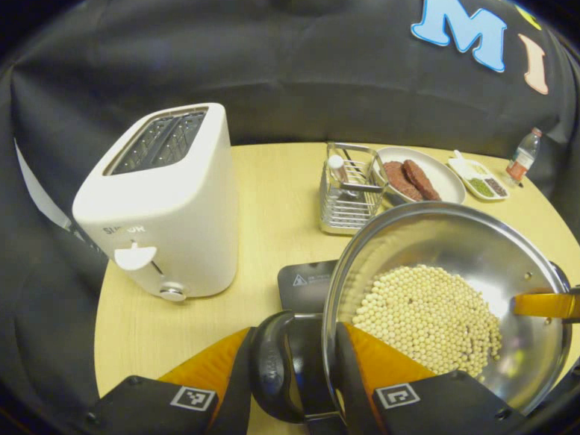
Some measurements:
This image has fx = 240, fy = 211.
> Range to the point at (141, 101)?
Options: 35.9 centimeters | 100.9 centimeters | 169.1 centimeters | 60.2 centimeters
35.9 centimeters
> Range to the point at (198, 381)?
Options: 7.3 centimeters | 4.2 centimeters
7.3 centimeters
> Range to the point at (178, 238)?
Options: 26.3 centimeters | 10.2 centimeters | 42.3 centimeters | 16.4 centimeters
16.4 centimeters
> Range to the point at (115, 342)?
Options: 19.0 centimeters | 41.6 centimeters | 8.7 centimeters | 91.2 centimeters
19.0 centimeters
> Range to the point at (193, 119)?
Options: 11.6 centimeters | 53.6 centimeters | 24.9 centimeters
24.9 centimeters
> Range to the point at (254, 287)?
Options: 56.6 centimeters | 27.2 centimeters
27.2 centimeters
